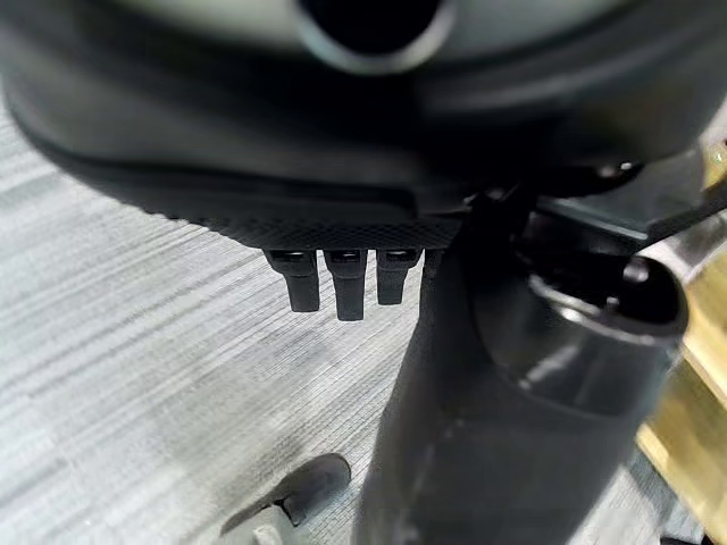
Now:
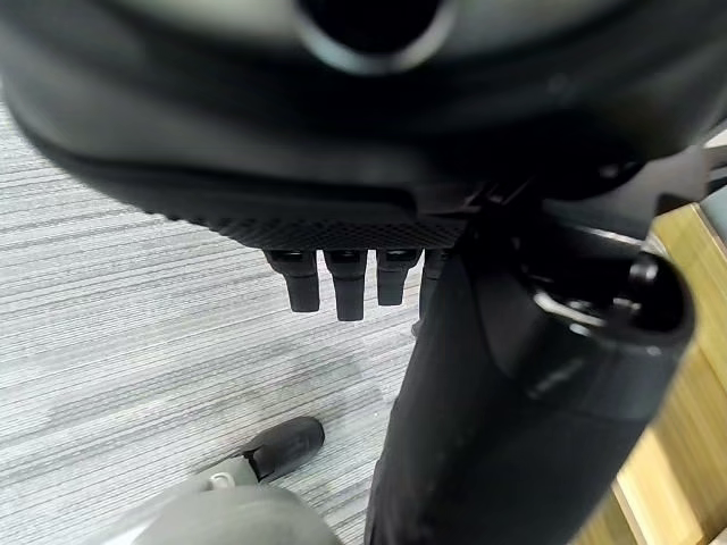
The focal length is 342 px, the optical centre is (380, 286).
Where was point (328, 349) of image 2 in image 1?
hidden
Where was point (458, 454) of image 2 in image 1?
on the gripper
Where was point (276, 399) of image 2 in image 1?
hidden
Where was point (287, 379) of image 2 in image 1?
hidden
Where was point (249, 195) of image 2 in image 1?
on the gripper
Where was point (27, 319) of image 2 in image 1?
[175, 426]
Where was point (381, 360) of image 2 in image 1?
hidden
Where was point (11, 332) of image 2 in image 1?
[165, 444]
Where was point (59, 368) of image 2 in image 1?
[223, 460]
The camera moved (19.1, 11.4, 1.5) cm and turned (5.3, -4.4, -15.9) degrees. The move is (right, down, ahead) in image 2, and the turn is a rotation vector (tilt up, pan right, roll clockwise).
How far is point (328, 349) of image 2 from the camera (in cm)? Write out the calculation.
Same point in image 1: hidden, so can't triangulate
Estimated depth ≈ 56.4 cm
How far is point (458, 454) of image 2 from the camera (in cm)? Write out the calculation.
Same point in image 1: it moves with the camera, so can't triangulate
Estimated depth ≈ 6.8 cm
